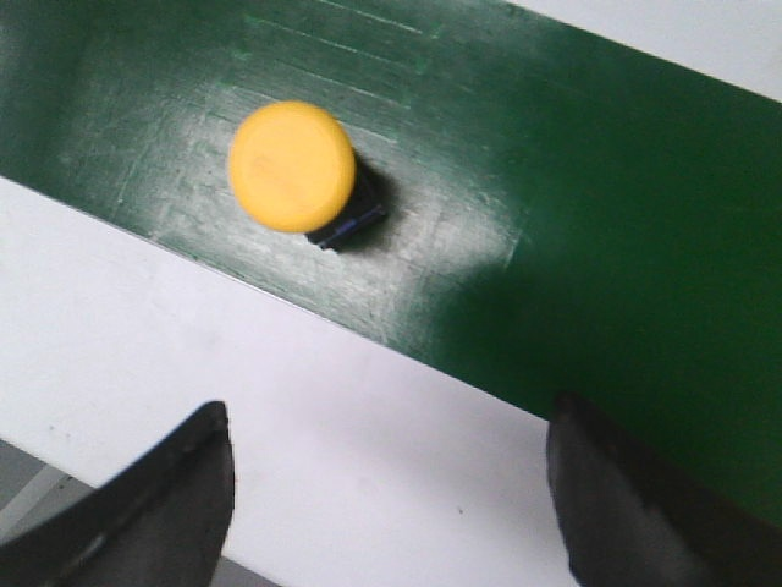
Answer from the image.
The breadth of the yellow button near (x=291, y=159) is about 3.7 centimetres.
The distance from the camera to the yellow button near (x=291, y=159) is 17.3 centimetres.
